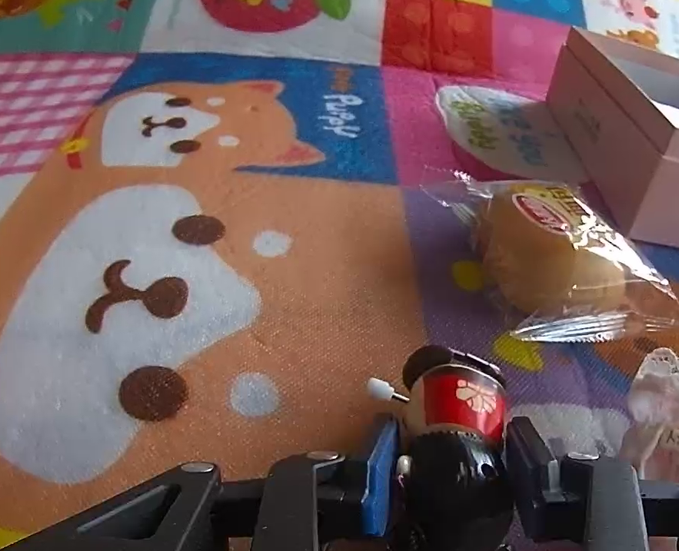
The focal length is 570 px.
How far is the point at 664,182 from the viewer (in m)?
0.250

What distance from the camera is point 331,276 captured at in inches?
8.91

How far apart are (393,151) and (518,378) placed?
0.548 ft

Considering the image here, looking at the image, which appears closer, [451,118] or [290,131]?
[290,131]

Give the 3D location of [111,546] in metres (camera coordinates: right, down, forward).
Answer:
(-0.034, 0.037, 0.070)

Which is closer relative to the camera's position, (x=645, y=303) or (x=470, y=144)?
(x=645, y=303)

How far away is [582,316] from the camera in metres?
0.200

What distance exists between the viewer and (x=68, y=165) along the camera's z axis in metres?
0.281

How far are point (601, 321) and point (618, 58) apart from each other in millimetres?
288

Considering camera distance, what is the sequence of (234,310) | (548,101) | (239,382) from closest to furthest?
(239,382) → (234,310) → (548,101)

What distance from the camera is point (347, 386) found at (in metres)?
0.184

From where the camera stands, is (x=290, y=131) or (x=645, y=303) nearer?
(x=645, y=303)

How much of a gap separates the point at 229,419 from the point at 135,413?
3.0 centimetres

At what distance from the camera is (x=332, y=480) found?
0.330 feet

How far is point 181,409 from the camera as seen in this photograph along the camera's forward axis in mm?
170

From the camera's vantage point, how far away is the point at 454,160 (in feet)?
1.046

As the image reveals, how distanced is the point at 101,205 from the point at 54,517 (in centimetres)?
15.4

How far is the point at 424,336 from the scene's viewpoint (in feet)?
0.676

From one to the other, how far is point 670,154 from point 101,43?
42.0cm

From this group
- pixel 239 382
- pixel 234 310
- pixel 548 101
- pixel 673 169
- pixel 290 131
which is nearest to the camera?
pixel 239 382

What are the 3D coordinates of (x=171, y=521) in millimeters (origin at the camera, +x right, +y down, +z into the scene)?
(-26, 36, 78)

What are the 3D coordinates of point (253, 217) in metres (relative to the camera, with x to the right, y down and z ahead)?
(-0.038, -0.025, 0.252)

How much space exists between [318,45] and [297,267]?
0.916 feet
